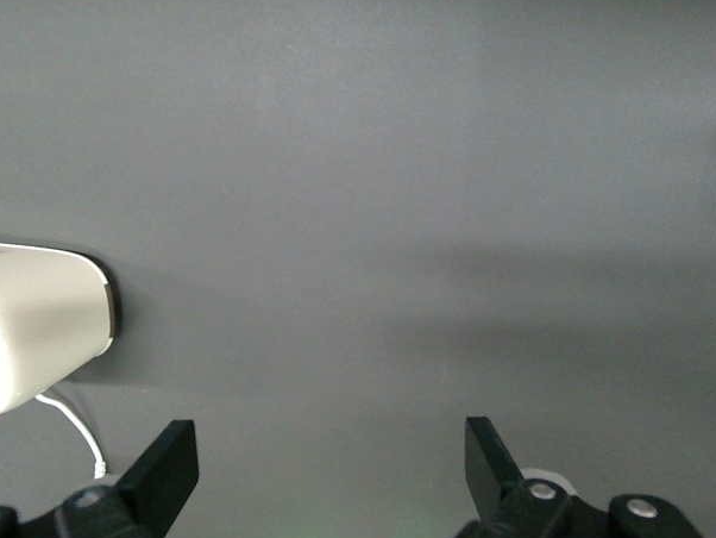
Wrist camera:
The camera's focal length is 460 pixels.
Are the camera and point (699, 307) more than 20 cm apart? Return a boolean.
True
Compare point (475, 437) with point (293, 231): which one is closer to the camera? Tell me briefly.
Pretty sure it's point (475, 437).
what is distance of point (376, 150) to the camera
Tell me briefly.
That's 48.4 cm.
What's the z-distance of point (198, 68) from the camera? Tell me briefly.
Estimated at 48.2 cm.
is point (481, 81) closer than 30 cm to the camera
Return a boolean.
False
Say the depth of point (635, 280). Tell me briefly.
It's roughly 48.9 cm from the lens.
